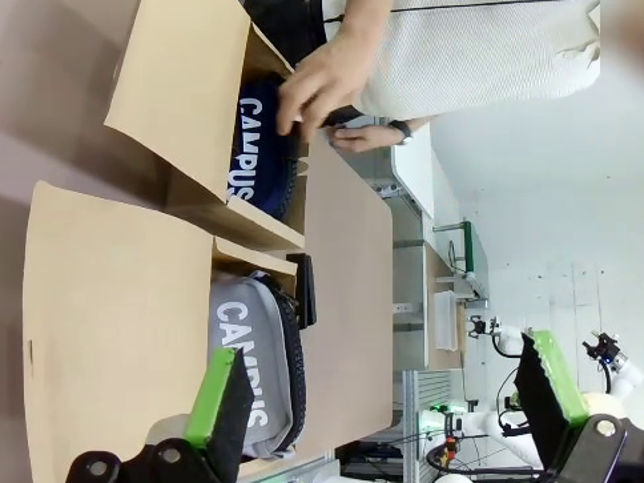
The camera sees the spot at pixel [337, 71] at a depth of 0.569 m.
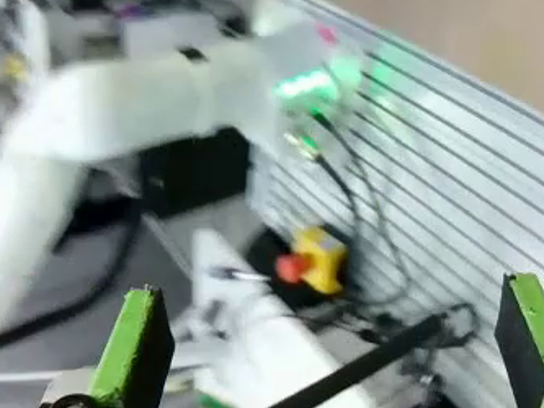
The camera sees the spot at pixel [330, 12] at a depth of 0.756 m.
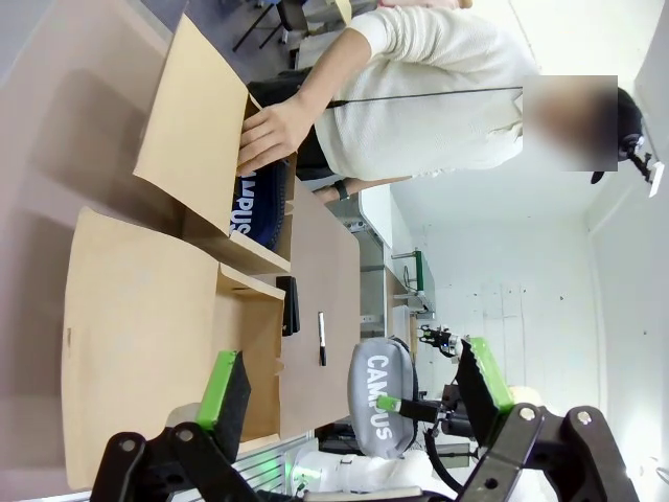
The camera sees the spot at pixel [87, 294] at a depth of 0.272 m.
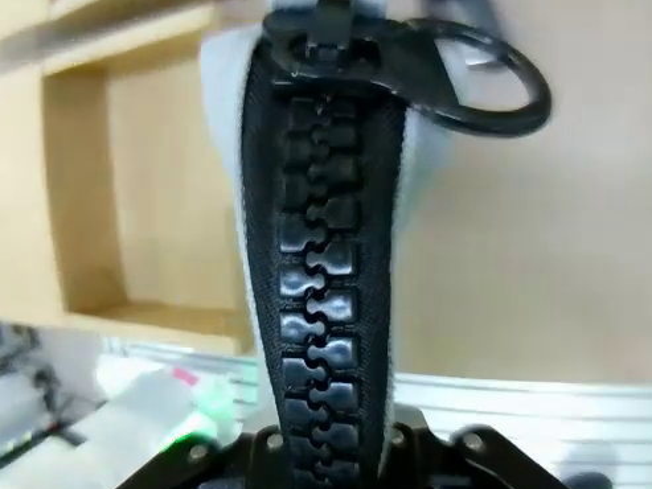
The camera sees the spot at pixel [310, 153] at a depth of 0.079 m.
